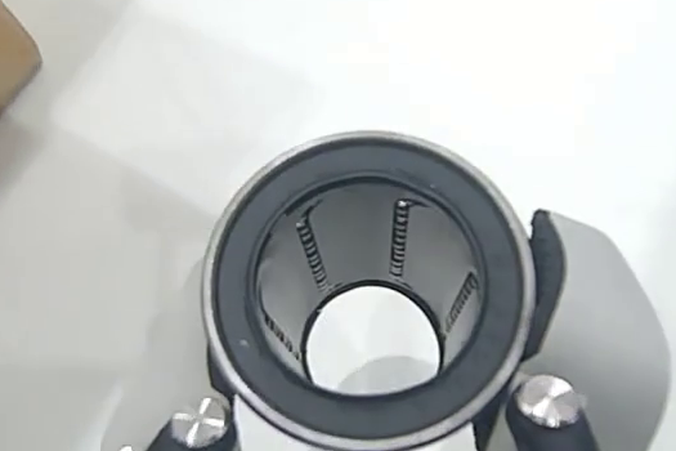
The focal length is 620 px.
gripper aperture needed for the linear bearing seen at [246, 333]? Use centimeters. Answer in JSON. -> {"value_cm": 5.1}
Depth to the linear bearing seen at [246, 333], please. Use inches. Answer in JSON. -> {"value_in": 3.8}
